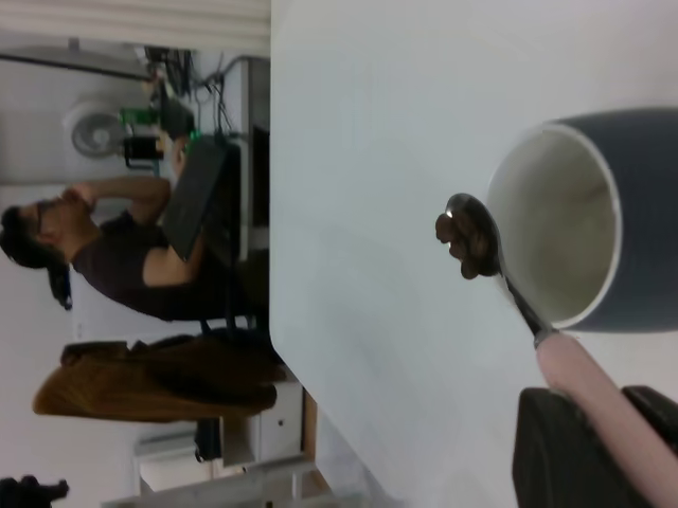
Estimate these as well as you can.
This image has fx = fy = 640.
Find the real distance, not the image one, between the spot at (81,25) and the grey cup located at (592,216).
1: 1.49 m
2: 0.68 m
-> 2
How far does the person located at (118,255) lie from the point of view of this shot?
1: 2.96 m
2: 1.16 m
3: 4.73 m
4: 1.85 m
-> 4
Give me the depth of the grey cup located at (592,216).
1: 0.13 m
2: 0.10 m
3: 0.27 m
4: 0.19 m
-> 3
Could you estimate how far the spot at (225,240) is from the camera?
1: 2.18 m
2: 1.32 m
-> 2
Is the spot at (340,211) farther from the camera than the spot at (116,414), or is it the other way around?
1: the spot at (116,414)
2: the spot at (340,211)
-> 1
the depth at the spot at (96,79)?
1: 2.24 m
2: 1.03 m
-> 1
